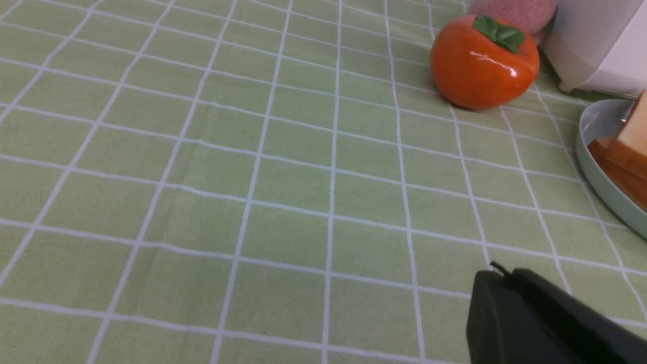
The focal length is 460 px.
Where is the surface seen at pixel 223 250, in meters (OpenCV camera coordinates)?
(-0.051, 0.031, 0.227)

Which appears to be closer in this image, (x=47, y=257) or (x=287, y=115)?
(x=47, y=257)

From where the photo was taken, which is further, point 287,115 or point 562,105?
point 562,105

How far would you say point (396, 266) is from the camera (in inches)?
9.83

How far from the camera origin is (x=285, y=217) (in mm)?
254

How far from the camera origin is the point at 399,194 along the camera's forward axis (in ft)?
0.945

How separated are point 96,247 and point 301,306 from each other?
0.321 ft

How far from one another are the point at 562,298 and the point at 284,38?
344 millimetres

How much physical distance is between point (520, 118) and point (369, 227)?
0.185 m

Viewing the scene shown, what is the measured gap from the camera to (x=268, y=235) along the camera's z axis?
24.1 cm

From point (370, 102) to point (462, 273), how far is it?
154 millimetres

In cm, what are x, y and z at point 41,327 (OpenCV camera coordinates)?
(-11.1, 5.5, 17.9)

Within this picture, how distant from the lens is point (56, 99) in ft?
0.886

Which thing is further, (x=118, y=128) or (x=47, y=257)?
(x=118, y=128)

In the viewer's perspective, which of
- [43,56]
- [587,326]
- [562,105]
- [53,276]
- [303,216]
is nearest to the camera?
[587,326]

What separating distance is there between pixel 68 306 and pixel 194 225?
6.6 centimetres

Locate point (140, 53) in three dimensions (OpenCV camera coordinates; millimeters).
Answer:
(-131, -95, 325)

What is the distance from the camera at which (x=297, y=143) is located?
0.987 ft

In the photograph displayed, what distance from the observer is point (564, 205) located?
30.3cm

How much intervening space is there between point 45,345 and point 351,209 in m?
0.163

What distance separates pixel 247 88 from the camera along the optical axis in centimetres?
33.0

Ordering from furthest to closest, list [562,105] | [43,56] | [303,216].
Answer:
[562,105], [43,56], [303,216]

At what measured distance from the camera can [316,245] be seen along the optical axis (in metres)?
0.246
